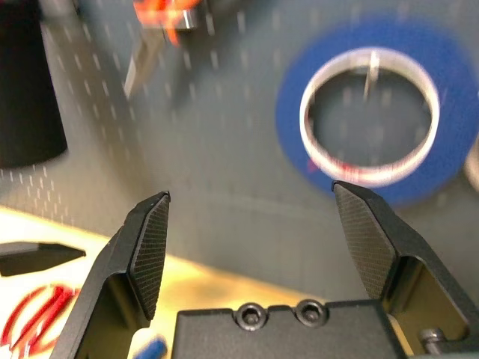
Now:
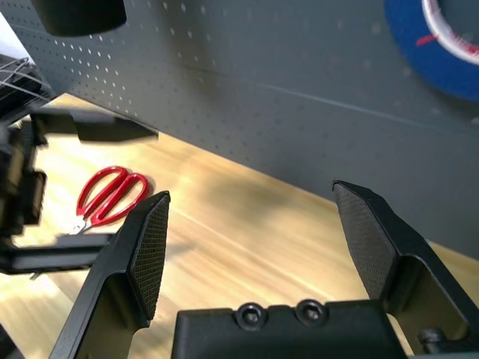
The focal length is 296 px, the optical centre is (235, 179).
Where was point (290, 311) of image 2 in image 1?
on the gripper
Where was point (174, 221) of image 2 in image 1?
hidden
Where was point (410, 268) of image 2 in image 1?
on the gripper
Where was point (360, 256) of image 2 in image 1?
on the gripper
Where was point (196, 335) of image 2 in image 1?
on the gripper
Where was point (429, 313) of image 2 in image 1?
on the gripper
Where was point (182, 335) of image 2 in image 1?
on the gripper
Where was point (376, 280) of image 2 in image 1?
on the gripper
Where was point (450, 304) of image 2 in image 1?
on the gripper
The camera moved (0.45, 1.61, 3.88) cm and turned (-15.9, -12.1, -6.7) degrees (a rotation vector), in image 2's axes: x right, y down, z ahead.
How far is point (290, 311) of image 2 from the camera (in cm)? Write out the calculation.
Match in image 1: it moves with the camera, so can't triangulate
Depth by eye ≈ 6.3 cm
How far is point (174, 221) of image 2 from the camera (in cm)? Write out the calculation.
Match in image 1: hidden, so can't triangulate
Depth by eye ≈ 35.0 cm
